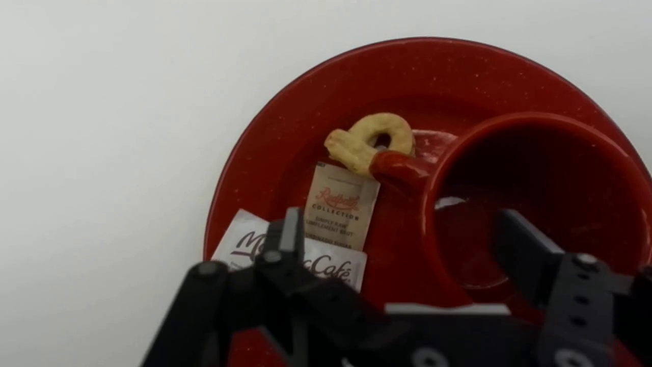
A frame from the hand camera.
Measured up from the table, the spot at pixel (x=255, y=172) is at 0.02 m.
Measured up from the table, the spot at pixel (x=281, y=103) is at 0.02 m.
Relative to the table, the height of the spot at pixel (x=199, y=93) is 0.00 m.
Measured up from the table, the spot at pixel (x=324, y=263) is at 0.02 m.
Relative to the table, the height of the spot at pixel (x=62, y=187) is 0.00 m.
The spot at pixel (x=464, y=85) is 0.02 m above the table.
